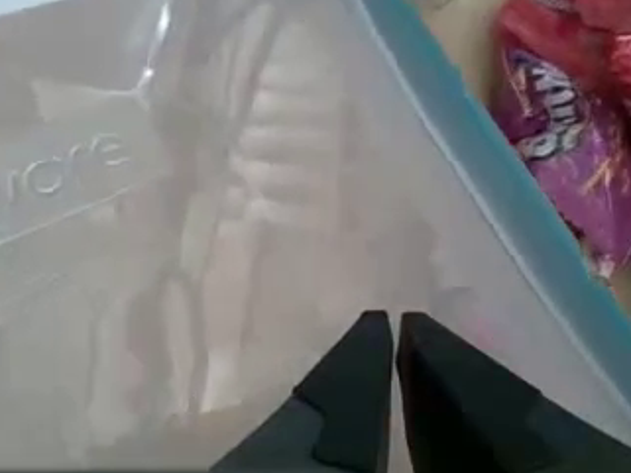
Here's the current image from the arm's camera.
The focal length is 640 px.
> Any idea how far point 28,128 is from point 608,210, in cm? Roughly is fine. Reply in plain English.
~17 centimeters
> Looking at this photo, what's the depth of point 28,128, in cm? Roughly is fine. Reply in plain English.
Roughly 19 centimeters.
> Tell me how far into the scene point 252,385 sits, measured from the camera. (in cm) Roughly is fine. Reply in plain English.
That's 18 centimeters.
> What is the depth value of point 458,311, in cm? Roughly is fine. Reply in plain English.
That's 19 centimeters.
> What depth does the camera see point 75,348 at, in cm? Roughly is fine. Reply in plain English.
The camera is 18 centimeters from point 75,348.
